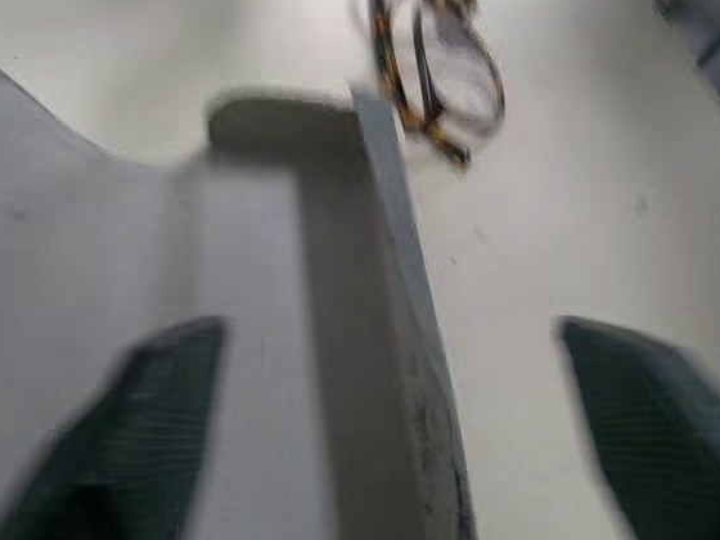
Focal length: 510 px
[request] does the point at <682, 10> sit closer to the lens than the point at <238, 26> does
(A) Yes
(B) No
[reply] B
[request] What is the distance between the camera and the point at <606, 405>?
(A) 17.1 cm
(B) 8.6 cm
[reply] B
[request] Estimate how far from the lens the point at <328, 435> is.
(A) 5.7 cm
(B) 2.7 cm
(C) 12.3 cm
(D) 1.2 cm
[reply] C
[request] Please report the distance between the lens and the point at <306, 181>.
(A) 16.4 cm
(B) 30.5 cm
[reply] A
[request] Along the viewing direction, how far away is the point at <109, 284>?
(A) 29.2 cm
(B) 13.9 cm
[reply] B
